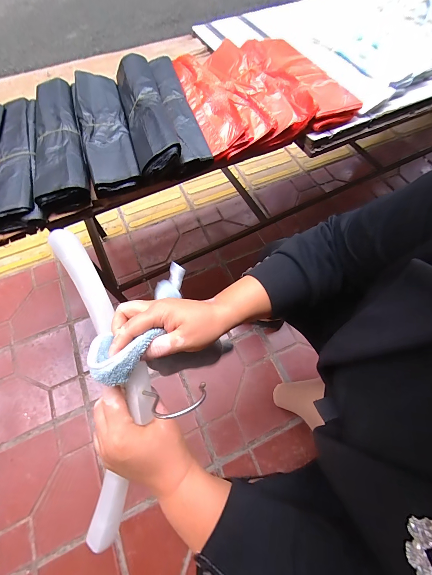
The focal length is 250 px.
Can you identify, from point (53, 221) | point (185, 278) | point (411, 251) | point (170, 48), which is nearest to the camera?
point (411, 251)

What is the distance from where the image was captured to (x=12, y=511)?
67.7 centimetres

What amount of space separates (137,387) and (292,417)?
0.66 m

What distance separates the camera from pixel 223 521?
0.25 meters

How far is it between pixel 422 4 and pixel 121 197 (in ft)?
3.61

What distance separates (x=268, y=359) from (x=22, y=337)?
0.88 metres

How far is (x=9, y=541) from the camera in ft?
2.13

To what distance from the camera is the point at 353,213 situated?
1.145 feet

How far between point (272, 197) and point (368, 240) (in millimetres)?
1012

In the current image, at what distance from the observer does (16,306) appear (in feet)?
3.10

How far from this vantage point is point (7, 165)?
44.8cm

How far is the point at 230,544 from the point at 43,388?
0.82 metres

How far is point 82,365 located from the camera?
83.9 cm

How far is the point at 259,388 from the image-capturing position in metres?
0.81

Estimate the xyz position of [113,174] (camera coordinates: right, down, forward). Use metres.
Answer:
(-0.177, -0.195, 0.426)

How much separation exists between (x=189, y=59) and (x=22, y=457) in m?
1.15

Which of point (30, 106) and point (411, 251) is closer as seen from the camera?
point (411, 251)

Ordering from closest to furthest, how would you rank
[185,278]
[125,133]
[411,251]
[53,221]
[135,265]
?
[411,251] → [53,221] → [125,133] → [185,278] → [135,265]

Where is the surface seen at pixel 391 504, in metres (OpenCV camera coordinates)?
(0.132, 0.163, 0.185)

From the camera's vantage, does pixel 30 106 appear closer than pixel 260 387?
Yes

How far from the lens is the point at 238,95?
52.0 cm

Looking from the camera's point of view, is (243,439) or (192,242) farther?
(192,242)

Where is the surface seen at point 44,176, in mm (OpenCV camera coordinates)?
(-297, -192, 426)
